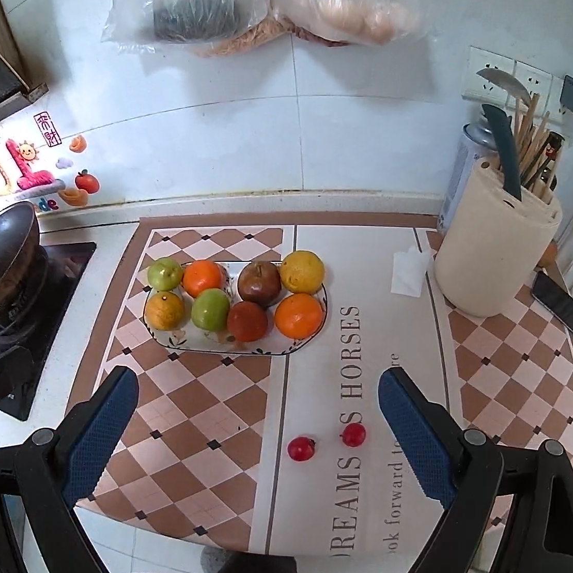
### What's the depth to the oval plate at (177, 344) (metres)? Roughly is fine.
0.44 metres

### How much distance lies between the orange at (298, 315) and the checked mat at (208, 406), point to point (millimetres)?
171 millimetres

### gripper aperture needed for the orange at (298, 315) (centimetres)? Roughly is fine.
6 centimetres

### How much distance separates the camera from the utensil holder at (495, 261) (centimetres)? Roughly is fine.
33 centimetres

